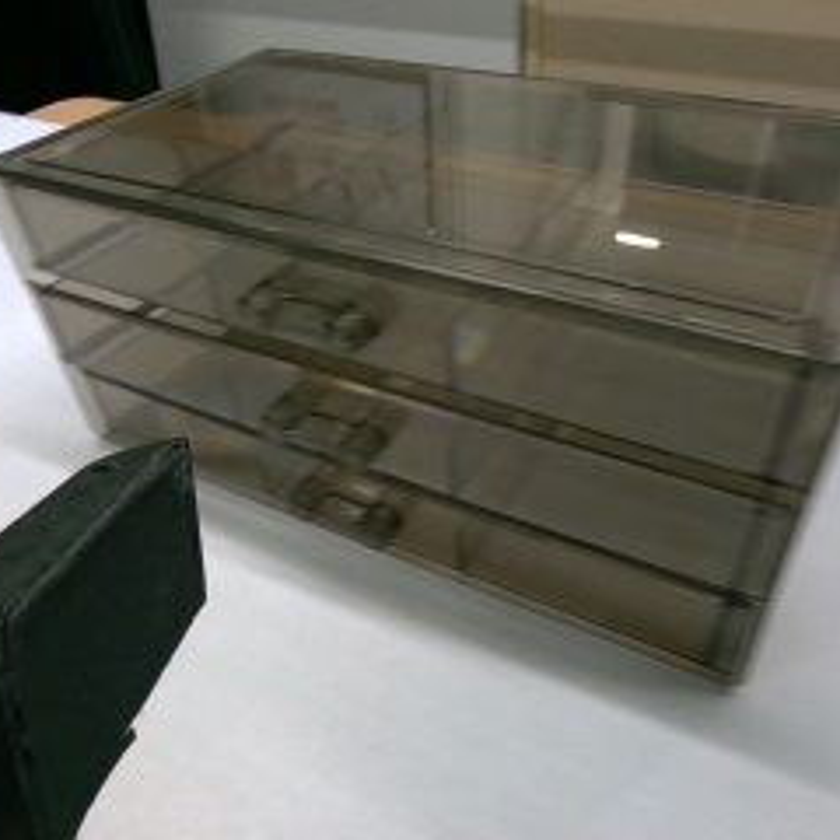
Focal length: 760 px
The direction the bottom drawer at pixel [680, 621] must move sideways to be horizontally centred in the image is left.
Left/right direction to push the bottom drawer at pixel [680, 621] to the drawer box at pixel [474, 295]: left.
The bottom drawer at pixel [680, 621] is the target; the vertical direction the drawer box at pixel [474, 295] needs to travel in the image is down.
